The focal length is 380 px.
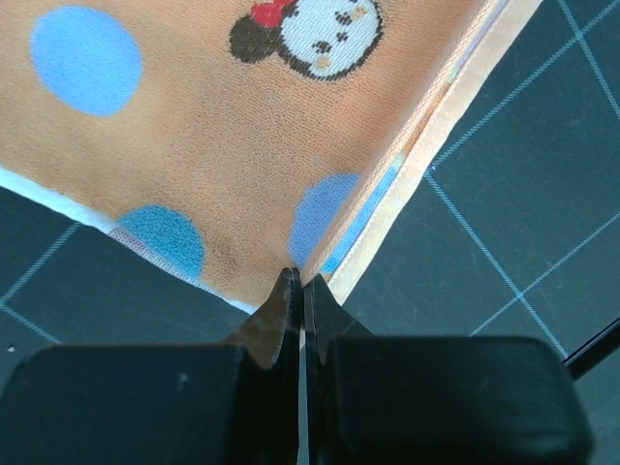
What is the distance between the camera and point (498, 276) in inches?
9.32

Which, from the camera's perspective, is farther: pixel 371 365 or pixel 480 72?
pixel 480 72

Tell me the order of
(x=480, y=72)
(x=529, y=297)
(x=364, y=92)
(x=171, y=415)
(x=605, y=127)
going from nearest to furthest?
(x=171, y=415)
(x=364, y=92)
(x=480, y=72)
(x=605, y=127)
(x=529, y=297)

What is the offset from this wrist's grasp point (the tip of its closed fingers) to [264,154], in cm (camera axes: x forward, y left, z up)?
(1.8, 1.7, 5.3)

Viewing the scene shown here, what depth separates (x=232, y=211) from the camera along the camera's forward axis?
172mm

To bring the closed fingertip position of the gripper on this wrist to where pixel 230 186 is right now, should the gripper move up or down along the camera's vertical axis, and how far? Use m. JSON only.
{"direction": "up", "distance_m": 0.040}

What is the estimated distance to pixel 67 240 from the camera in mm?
193

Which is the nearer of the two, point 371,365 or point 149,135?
point 371,365

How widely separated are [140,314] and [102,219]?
0.208ft

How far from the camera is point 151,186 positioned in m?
0.172

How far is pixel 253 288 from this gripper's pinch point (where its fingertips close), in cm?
3.8

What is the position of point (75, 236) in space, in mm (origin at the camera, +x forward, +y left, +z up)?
(193, 121, -1)

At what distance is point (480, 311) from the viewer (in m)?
0.243

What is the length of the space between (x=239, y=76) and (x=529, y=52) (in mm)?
150

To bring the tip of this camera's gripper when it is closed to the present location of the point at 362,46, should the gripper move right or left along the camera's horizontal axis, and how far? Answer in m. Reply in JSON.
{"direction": "right", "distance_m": 0.025}

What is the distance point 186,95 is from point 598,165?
0.231m

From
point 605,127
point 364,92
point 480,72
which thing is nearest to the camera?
point 364,92

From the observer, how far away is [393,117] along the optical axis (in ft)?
0.525

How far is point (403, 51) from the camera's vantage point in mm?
155

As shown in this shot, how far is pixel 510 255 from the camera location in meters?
0.233

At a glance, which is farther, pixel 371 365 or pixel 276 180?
pixel 276 180

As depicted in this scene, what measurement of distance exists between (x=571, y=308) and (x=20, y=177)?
1.067 ft

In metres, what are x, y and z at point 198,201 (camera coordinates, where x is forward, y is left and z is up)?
(0.172, 0.051, 0.015)

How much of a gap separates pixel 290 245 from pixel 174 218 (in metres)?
0.055

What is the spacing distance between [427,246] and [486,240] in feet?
0.123

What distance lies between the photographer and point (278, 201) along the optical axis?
17.2 centimetres

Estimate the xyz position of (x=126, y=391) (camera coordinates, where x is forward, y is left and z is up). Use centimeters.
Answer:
(3.2, 1.5, -1.3)
